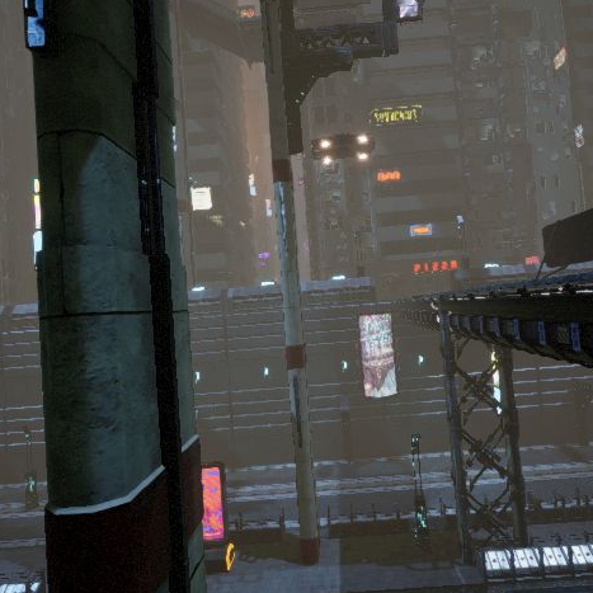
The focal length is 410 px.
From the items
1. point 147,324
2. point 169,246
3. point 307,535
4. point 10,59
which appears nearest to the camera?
point 147,324

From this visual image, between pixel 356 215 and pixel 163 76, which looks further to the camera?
pixel 356 215

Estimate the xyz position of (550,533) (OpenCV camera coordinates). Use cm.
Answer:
(1247, 1161, 1903)

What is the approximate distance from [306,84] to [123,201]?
1929 centimetres

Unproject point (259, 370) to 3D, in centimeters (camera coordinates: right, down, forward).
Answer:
(-275, 579, 3254)

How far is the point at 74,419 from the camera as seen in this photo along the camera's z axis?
3940mm

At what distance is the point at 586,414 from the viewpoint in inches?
1172

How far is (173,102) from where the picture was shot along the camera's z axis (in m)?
6.00

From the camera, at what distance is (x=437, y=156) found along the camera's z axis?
41.0m

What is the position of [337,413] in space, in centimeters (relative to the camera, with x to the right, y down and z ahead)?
(330, 908, 3163)

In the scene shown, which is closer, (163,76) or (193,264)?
(163,76)

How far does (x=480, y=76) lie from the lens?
4335cm

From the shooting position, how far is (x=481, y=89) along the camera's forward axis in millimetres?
43214

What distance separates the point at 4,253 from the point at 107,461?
191 feet

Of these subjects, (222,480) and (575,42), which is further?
(575,42)

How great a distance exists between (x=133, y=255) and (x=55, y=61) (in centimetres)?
197

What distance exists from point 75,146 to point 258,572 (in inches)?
813

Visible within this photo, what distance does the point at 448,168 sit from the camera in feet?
133

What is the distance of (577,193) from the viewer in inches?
1646

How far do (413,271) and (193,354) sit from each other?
2441 centimetres

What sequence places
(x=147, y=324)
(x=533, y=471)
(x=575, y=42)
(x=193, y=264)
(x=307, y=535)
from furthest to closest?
(x=575, y=42) → (x=193, y=264) → (x=533, y=471) → (x=307, y=535) → (x=147, y=324)

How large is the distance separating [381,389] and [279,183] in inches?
751

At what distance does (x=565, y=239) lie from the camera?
17.1 m
